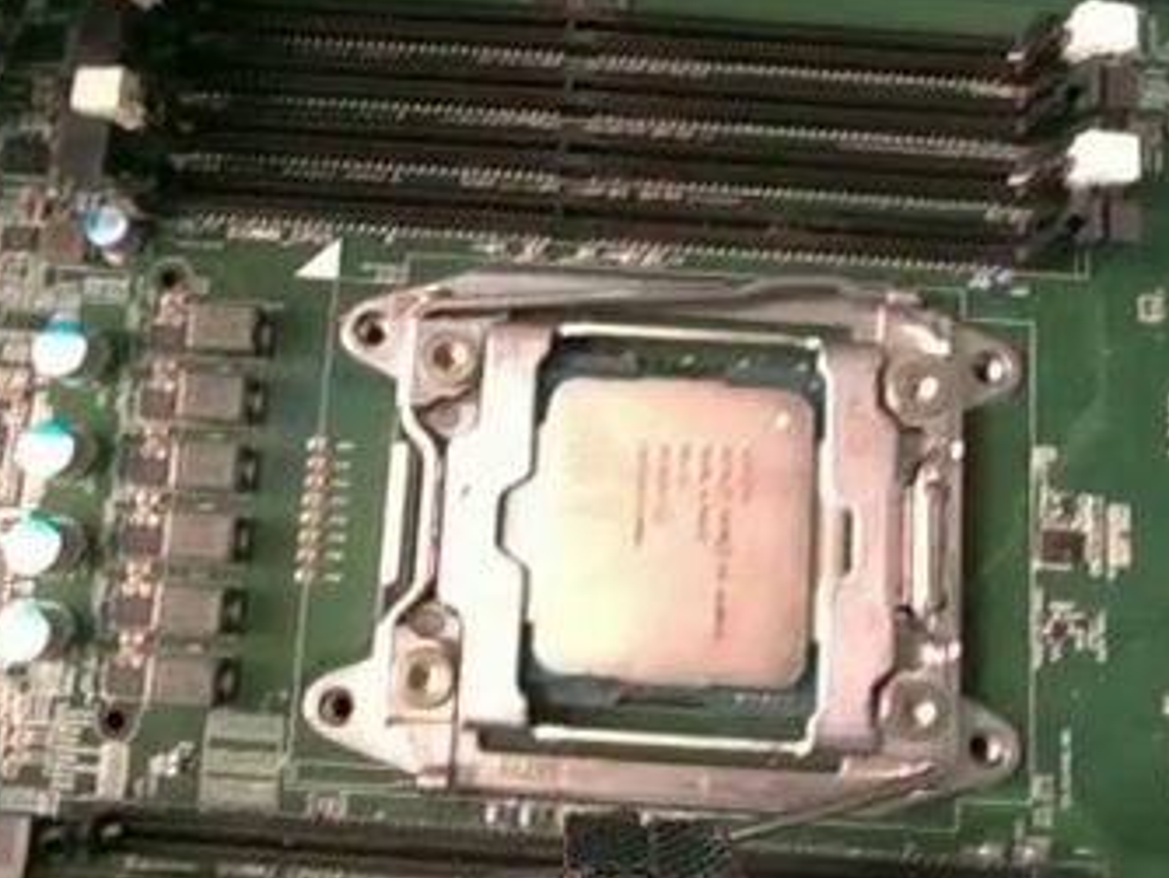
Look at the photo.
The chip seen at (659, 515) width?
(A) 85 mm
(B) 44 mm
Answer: (B)
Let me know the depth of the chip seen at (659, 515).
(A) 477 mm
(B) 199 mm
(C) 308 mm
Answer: (B)
